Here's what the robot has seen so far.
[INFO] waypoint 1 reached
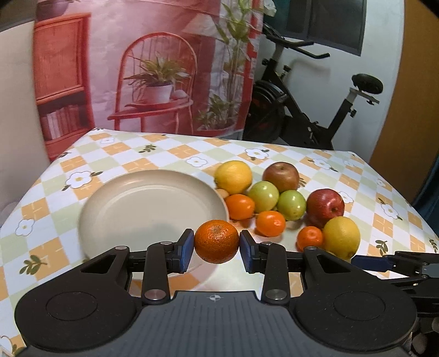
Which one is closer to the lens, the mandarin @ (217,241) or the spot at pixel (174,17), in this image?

the mandarin @ (217,241)

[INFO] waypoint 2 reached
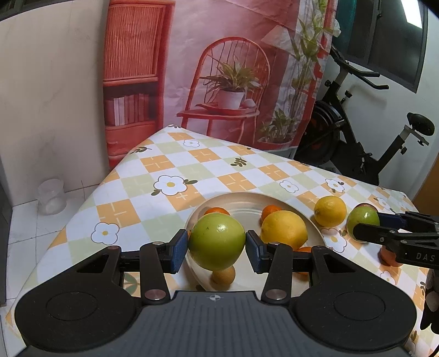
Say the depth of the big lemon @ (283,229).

~22.5 cm

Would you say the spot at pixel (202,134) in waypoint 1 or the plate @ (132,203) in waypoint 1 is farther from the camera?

the spot at pixel (202,134) in waypoint 1

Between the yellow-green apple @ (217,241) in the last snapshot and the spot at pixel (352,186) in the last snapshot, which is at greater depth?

the spot at pixel (352,186) in the last snapshot

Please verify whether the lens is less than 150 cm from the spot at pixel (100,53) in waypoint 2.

yes

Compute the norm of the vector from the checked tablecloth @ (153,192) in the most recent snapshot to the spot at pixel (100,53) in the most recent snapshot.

~76.6 cm

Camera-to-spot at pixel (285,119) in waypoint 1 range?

~132.2 cm

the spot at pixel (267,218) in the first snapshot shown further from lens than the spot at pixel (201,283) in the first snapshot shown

yes

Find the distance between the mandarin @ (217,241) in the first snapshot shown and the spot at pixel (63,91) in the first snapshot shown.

~73.6 cm

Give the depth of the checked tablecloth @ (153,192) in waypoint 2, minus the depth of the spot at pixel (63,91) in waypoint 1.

-19.5 cm

